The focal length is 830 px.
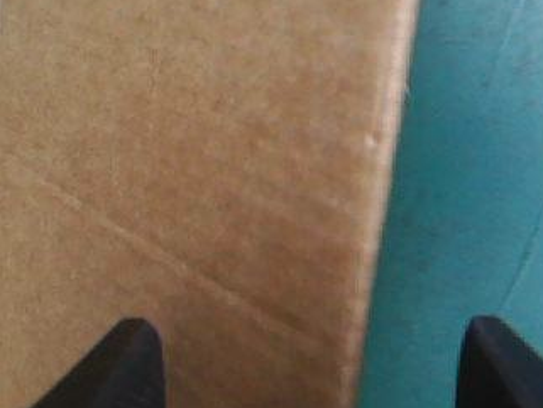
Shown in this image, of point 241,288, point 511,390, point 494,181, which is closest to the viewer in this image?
point 511,390

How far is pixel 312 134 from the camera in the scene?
0.359ft

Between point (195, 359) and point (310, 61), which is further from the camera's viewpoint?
point (195, 359)

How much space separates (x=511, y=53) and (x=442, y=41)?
1.7 cm

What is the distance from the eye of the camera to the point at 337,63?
4.14 inches

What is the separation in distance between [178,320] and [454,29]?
0.112 meters

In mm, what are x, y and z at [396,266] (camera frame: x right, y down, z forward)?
(33, 17, 222)

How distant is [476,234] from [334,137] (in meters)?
0.120

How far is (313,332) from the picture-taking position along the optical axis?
0.112 meters

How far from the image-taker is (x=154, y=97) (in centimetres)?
14.1

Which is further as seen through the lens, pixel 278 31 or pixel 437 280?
pixel 437 280

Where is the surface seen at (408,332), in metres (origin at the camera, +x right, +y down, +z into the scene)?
(0.037, 0.034, 0.225)

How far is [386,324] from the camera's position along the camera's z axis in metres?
0.225

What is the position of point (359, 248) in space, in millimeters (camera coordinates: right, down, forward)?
(11, 5, 104)

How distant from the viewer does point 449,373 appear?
0.737 feet

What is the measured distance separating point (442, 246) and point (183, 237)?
10.1cm

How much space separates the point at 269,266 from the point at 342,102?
27 mm

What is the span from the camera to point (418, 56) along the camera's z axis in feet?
0.691

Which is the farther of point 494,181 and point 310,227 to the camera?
point 494,181

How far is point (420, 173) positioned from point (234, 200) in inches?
4.04

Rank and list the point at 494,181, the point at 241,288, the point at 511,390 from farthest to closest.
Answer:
the point at 494,181
the point at 241,288
the point at 511,390

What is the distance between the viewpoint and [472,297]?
220mm

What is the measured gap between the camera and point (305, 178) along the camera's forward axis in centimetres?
11.1
